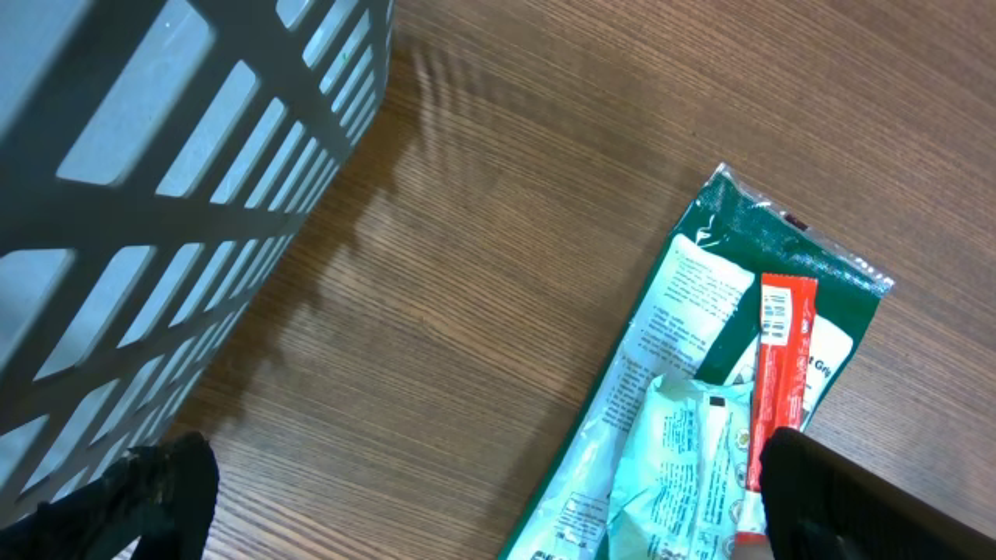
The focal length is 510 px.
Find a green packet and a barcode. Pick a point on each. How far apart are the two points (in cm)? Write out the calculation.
Green packet: pixel (738, 238), depth ≈ 29.1 cm
Barcode: pixel (775, 296), depth ≈ 27.8 cm
Offset in the image plane ≈ 3.6 cm
Depth offset = 29.1 - 27.8 = 1.3 cm
Distance = sqrt(offset in the image plane^2 + depth offset^2) = sqrt(3.6^2 + 1.3^2) = 3.8 cm
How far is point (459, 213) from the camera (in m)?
0.284
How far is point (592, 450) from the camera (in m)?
0.280
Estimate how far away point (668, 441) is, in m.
0.258
